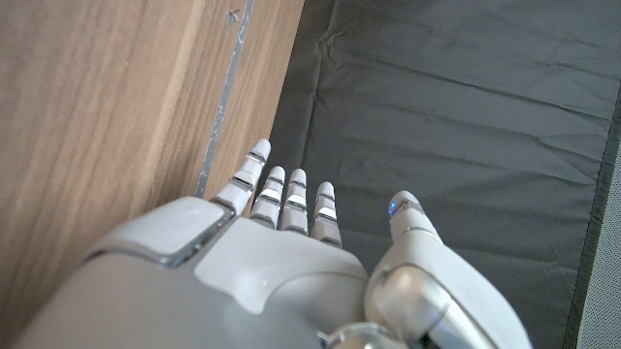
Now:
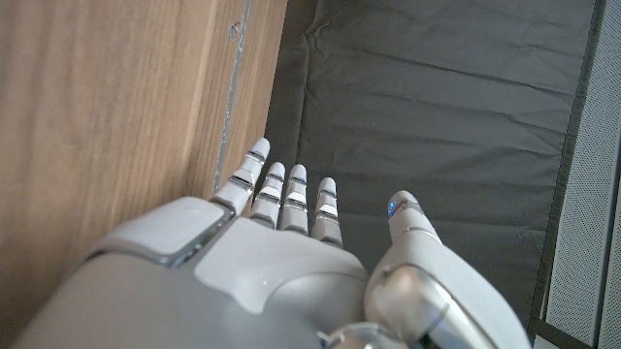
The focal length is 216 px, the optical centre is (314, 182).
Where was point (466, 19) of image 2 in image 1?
[489, 35]
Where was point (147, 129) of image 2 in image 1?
[90, 103]
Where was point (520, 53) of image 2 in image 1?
[549, 72]
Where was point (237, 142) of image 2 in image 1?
[232, 143]
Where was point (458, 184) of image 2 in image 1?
[476, 209]
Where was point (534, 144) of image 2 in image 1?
[564, 171]
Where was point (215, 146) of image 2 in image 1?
[202, 143]
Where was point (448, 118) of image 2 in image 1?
[467, 136]
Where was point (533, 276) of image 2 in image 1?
[562, 321]
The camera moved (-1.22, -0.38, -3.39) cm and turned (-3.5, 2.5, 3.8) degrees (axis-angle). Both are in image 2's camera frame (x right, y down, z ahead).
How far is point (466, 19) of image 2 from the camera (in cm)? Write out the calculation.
Same point in image 1: (489, 35)
Lens distortion: small, but non-square pixels can throw off triangulation
Depth by eye ≈ 56.1 cm
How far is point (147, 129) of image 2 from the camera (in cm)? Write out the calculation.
Same point in image 1: (90, 103)
Lens distortion: small
Without the rotation = (90, 103) rotated by (3.5, -2.5, -3.8) degrees = (58, 100)
Shift in x = 58 − 147 = -89 px
Pixels from centre = 58 − 314 = -256 px
Depth = (focal length × move right − pixels from centre × move ahead) ÷ shift = (216 × (-1.22) − (-256) × (-3.39)) ÷ (-89) = (-263.52 − 867.84) ÷ (-89) = -1131.36 ÷ (-89) = 12.7 cm
